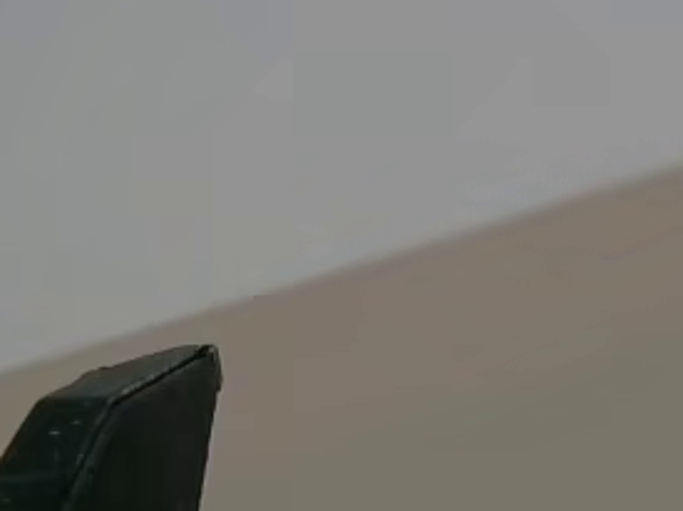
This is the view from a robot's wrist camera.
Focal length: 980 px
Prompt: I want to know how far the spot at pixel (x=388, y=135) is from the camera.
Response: about 0.597 m

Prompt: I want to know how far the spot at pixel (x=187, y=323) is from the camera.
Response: about 0.615 m

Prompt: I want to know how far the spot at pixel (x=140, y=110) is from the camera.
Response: about 0.574 m

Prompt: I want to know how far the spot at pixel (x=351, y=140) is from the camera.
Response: about 0.595 m

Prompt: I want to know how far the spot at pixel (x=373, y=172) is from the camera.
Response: about 0.604 m

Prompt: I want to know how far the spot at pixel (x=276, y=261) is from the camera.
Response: about 0.617 m

